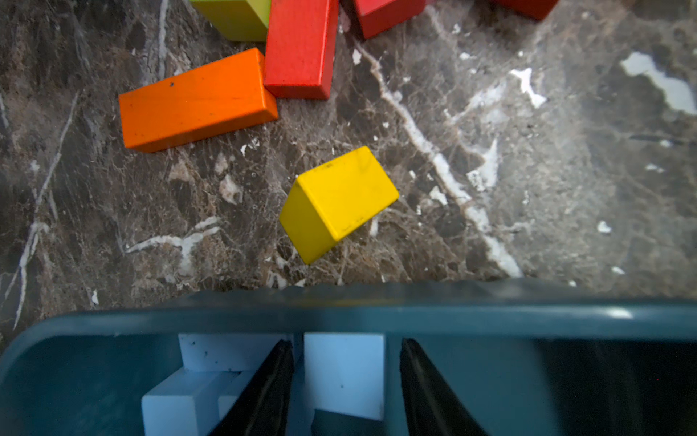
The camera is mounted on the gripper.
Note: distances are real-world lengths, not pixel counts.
- straight-line distance point column 591, row 92 to point column 319, row 270: 13.7 centimeters
- true distance point column 431, row 104 to point column 274, row 375: 11.8 centimeters
- farther from viewpoint point column 431, row 104 vs point column 179, row 63: Point column 179, row 63
- nearer item, point column 319, row 270 vs point column 270, row 409: Point column 270, row 409
- Euclidean point column 179, row 63–point column 430, row 153: 15.2 centimeters
- point column 430, row 153 camera range: 11.3 centimeters
